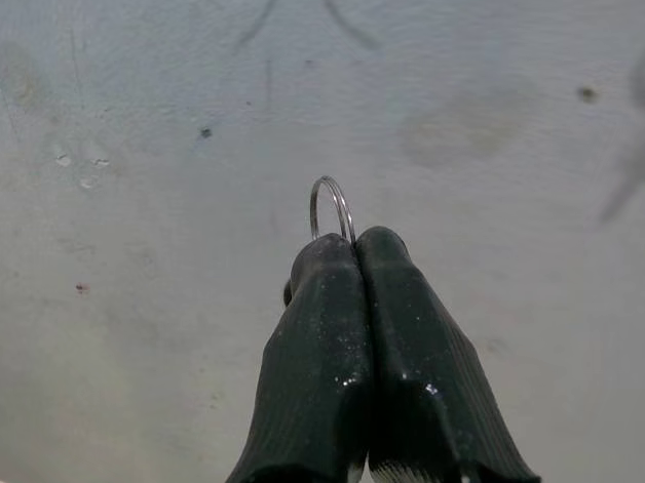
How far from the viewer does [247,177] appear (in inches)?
12.41

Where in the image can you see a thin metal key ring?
[331, 205]

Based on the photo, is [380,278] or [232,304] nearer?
[380,278]

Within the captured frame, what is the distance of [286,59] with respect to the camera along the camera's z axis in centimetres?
26.6

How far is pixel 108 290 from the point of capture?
0.432 m

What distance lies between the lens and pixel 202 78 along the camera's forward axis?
0.291m

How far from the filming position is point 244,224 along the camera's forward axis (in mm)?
336

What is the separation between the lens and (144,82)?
1.005 feet

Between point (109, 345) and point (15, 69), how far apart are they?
29.6cm

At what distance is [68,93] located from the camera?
334 mm

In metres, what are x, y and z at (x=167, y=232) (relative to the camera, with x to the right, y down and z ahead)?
(-0.139, -0.009, 0.368)

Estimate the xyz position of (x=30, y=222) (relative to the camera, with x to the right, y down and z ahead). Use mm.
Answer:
(-302, -20, 423)

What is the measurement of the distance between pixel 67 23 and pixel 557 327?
422mm

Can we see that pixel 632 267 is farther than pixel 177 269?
No

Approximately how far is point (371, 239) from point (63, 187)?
39.2 centimetres

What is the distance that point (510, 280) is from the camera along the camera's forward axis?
0.287 m

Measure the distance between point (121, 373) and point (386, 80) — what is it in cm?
45.0

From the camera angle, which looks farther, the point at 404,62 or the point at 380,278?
the point at 404,62
